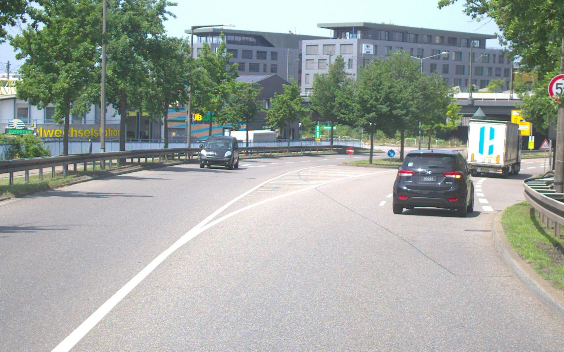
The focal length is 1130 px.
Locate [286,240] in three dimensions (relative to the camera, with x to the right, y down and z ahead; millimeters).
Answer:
(69, 1028, 18233)

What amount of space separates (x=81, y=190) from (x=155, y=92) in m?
33.0

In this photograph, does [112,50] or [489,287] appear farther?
[112,50]

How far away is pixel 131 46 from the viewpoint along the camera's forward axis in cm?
5104

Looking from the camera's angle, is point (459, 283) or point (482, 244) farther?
point (482, 244)

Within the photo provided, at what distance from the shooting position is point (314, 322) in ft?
32.3

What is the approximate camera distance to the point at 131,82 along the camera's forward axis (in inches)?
2013

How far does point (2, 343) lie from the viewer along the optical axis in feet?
27.8

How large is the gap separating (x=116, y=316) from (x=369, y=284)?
3704mm

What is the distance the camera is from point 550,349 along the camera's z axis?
29.1 feet

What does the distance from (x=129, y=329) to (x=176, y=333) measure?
1.33ft

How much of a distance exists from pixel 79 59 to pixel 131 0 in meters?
12.6

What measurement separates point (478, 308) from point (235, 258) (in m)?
4.62

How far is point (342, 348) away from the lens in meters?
8.68

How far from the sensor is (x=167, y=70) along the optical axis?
2138 inches

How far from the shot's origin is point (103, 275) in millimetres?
12916

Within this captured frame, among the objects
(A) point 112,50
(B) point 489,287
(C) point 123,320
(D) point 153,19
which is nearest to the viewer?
(C) point 123,320

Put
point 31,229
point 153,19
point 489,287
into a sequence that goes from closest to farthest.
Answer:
point 489,287 < point 31,229 < point 153,19

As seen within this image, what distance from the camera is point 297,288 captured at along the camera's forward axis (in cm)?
1234

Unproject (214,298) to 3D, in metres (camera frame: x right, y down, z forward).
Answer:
(-0.67, 1.22, 11.30)

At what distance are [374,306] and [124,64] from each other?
4170cm

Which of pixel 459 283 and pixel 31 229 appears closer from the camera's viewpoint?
pixel 459 283

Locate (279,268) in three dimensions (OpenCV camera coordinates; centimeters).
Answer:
(-3, 115, 1412)
